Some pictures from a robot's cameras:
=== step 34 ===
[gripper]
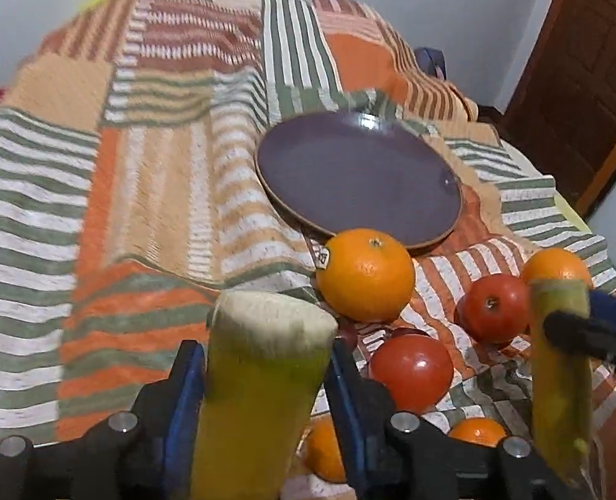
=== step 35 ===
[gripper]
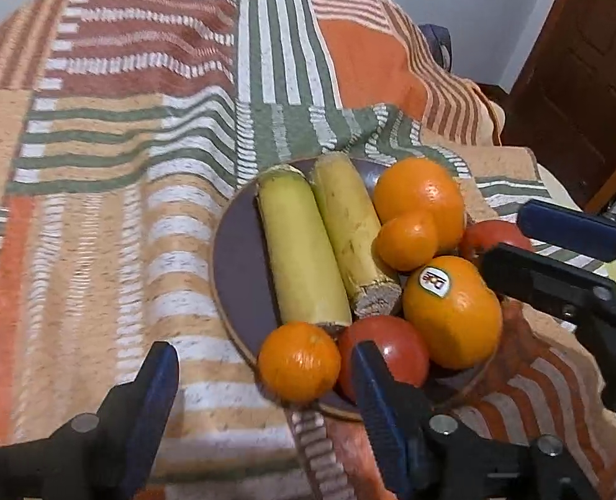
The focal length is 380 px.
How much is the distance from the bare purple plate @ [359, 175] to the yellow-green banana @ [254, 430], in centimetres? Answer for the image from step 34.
27.8
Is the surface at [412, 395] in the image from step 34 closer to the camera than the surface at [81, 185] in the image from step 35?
yes
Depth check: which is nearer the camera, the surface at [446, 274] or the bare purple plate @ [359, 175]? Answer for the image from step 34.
surface at [446, 274]
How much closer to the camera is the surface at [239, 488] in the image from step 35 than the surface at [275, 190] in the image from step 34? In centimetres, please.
15.4
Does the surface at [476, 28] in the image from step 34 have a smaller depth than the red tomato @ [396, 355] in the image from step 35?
no
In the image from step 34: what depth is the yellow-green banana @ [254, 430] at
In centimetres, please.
10.1
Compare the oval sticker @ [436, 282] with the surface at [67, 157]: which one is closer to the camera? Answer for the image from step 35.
oval sticker @ [436, 282]
